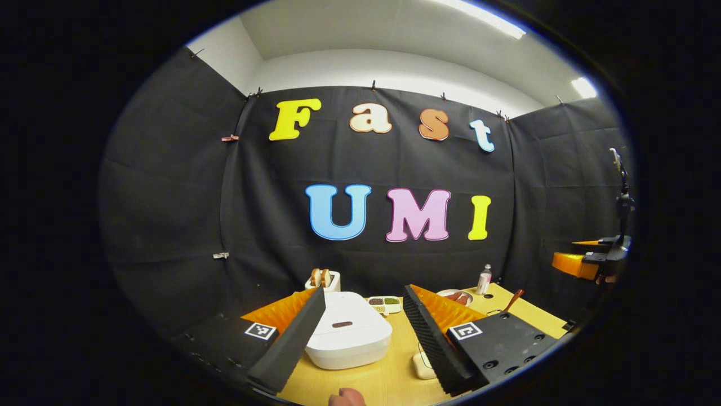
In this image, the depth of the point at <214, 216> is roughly 73.2 centimetres.
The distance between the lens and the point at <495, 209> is 89.1 centimetres.
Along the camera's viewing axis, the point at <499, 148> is 90.5 centimetres out.
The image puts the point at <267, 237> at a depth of 86.0 centimetres.
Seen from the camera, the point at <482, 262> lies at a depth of 88.4 centimetres.
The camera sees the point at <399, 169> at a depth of 89.5 centimetres.
